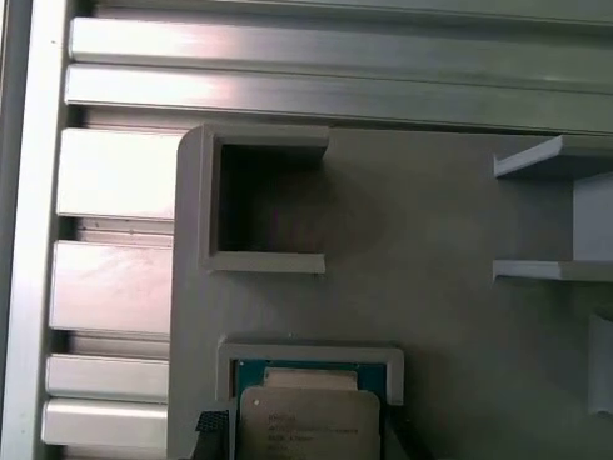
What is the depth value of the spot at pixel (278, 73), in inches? 7.0
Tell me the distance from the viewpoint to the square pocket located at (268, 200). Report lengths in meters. 0.167
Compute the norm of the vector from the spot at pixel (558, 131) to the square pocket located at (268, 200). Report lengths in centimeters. 10.6
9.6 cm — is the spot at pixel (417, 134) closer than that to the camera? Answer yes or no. No
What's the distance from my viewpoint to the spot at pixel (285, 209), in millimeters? 168
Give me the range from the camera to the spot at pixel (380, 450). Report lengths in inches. 6.0
